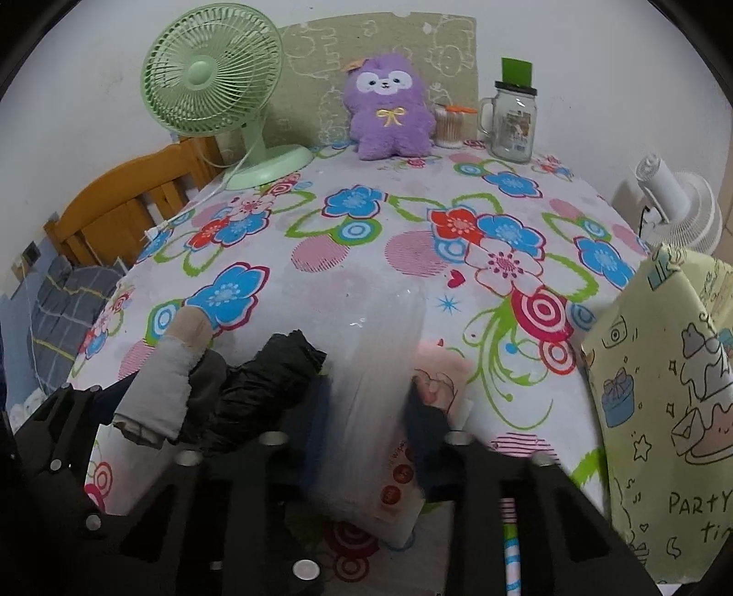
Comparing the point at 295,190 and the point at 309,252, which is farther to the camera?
the point at 295,190

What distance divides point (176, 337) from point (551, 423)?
21.7cm

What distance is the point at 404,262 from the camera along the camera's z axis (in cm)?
22.6

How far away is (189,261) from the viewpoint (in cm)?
27.3

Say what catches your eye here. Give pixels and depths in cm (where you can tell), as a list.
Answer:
- sock [161,394]: 10.5 cm
- clear plastic pack [376,362]
- yellow printed fabric bin [660,349]
- black roll [270,376]: 11.1 cm

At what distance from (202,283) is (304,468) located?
0.764ft

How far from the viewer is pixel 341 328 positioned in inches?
7.42

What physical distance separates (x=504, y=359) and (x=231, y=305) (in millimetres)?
208

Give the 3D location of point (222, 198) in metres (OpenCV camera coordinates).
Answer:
(-0.227, -0.185, 0.383)

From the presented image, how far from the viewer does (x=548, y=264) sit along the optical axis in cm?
20.7

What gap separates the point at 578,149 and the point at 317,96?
0.586 meters

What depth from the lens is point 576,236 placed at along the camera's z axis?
0.232m

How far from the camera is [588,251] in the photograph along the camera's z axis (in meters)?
0.216

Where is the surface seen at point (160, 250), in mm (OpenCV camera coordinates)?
(-279, -87, 306)

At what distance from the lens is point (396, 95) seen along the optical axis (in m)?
0.338

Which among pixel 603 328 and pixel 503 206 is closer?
pixel 603 328

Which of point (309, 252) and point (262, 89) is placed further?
point (262, 89)

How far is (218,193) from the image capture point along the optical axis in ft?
1.320
